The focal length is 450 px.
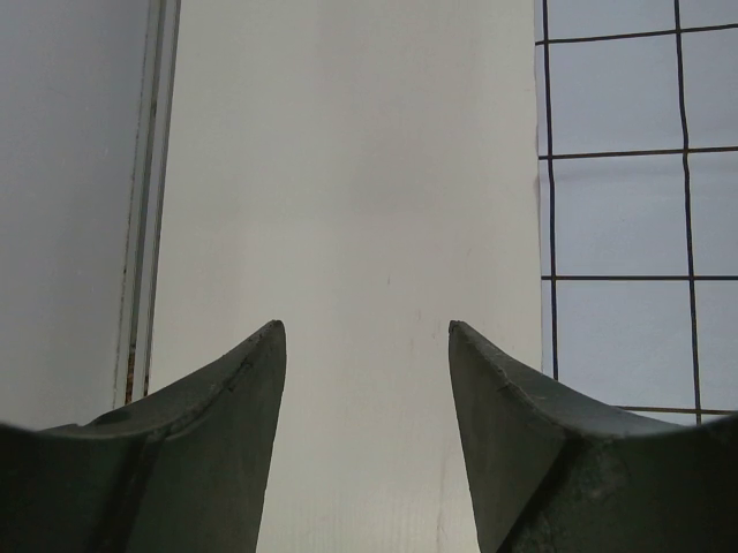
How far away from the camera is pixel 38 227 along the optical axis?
320 mm

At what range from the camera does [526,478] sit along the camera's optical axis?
0.077 meters

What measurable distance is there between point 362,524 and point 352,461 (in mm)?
42

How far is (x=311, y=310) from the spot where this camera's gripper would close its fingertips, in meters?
0.176

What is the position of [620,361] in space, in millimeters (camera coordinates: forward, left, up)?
(281, -157, -53)

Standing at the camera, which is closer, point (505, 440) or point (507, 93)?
point (505, 440)

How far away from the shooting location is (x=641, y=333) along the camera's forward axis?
0.280 meters

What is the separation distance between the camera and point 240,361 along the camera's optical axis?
0.350ft

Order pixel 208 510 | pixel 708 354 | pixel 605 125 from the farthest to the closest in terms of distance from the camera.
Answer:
pixel 605 125
pixel 708 354
pixel 208 510

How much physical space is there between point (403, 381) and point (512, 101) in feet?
0.678

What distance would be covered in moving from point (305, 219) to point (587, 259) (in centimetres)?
19.5

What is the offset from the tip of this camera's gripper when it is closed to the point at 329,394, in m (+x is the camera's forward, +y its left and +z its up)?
(0.163, 0.028, -0.063)

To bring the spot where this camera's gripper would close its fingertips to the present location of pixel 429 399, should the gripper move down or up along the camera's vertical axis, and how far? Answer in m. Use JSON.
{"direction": "down", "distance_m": 0.063}

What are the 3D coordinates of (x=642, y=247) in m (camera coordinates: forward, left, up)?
(0.285, -0.173, 0.019)

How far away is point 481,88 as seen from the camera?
1.026 feet

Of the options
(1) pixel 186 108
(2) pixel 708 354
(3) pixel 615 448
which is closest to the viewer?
(3) pixel 615 448

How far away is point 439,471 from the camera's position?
29.5 cm

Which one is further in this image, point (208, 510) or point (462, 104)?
point (462, 104)

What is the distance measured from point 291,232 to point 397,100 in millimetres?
122

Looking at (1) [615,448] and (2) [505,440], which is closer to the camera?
(1) [615,448]

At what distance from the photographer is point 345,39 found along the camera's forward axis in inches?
13.17

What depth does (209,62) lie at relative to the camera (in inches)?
13.91

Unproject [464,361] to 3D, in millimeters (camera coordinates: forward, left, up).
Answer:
(126, -26, -24)

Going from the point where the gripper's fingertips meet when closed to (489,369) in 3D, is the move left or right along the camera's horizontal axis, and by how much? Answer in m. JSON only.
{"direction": "right", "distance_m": 0.029}

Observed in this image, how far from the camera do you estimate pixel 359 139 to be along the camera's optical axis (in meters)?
0.325

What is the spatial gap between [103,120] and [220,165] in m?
0.123

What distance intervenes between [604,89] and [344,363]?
256mm
